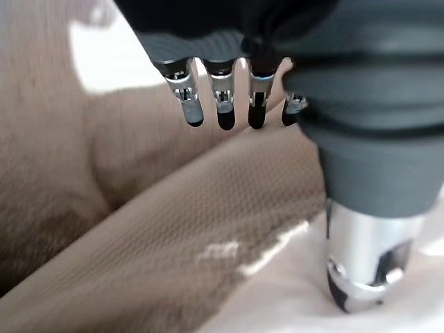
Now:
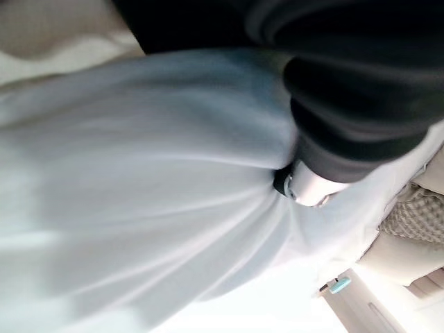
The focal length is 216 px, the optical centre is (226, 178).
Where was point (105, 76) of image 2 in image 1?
out of view
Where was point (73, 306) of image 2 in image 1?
out of view
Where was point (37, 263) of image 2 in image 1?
out of view
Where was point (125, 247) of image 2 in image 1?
out of view
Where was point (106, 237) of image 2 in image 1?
out of view
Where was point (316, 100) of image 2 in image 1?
on the gripper
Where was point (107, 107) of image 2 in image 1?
out of view
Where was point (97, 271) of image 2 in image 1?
out of view
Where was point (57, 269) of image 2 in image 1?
out of view
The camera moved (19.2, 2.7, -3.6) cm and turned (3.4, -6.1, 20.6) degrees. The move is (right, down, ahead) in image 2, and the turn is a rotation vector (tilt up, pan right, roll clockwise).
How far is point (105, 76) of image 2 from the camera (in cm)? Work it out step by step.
Match in image 1: out of view, so can't triangulate
Depth: about 10.7 cm
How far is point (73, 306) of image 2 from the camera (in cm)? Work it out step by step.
Match in image 1: out of view, so can't triangulate
Depth: about 12.4 cm
